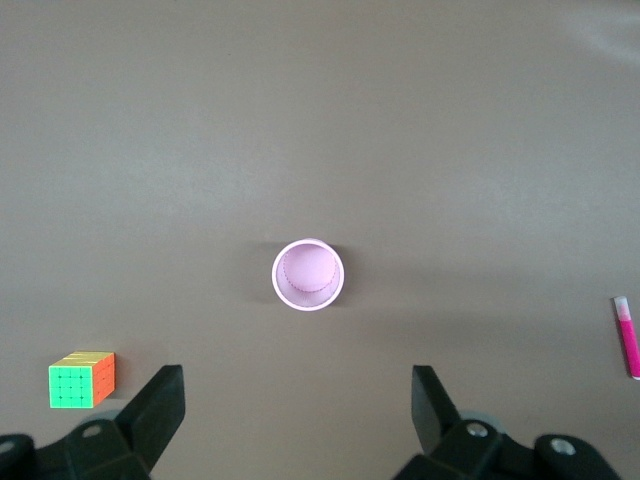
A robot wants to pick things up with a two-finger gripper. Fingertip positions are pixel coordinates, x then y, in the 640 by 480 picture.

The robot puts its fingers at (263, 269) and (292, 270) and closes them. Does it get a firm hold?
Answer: Yes

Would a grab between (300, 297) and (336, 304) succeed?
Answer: No

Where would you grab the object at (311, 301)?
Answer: [[329, 275], [349, 277]]

